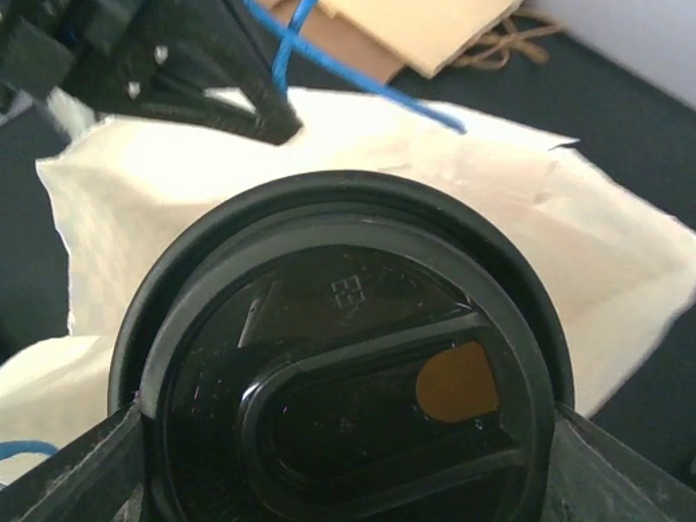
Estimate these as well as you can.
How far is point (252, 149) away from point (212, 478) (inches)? 6.7 inches
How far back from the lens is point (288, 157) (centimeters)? 23.2 centimeters
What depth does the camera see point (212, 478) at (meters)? 0.090 meters
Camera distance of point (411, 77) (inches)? 25.2 inches
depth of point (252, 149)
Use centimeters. 23.3 centimeters
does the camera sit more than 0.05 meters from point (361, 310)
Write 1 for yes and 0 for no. 1
